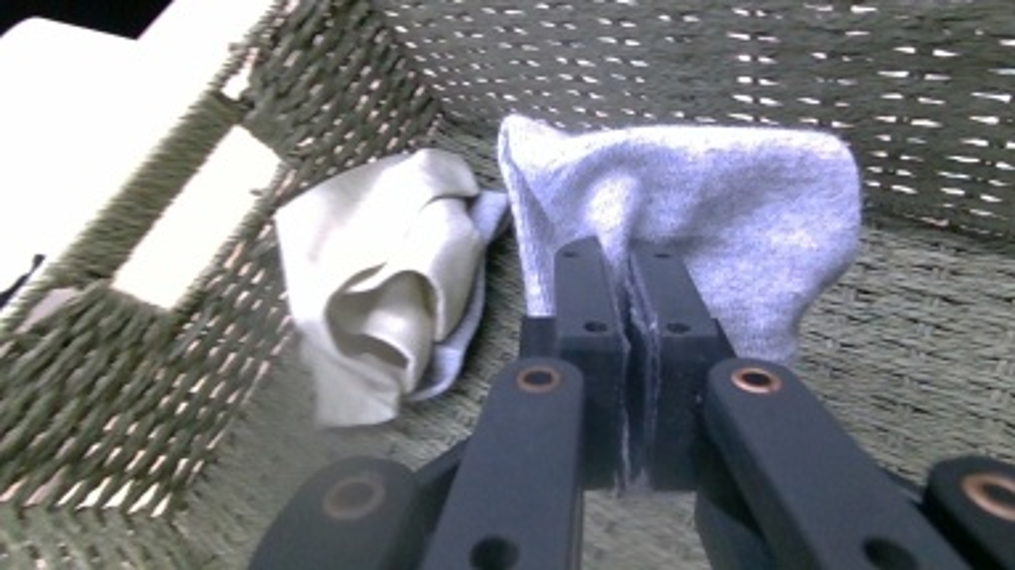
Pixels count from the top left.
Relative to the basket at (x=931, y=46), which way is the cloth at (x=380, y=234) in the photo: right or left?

left

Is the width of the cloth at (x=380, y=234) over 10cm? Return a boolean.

false

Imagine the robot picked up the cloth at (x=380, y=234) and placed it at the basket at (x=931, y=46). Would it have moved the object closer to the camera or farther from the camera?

closer

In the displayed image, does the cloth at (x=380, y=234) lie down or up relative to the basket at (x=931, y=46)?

down

